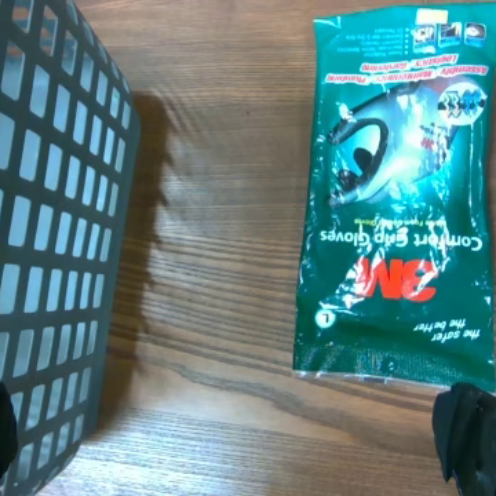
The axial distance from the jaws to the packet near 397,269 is 0.22 meters.
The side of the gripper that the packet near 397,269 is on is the right.
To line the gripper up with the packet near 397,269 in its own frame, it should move 0.12 meters right and 0.09 meters down.
